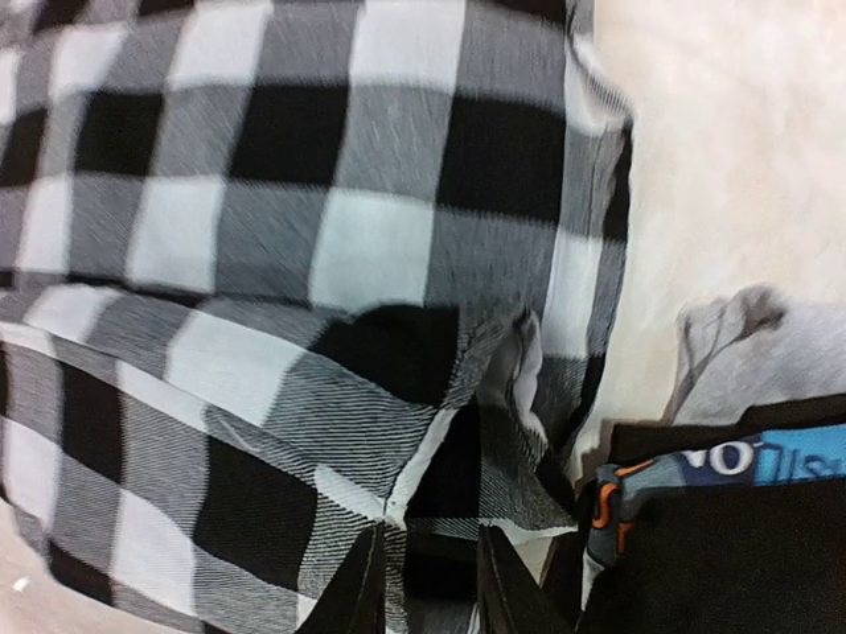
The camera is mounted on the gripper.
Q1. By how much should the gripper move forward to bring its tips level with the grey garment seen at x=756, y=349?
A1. 3 centimetres.

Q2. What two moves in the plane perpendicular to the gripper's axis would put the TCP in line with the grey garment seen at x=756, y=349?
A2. Right by 10 centimetres and up by 3 centimetres.

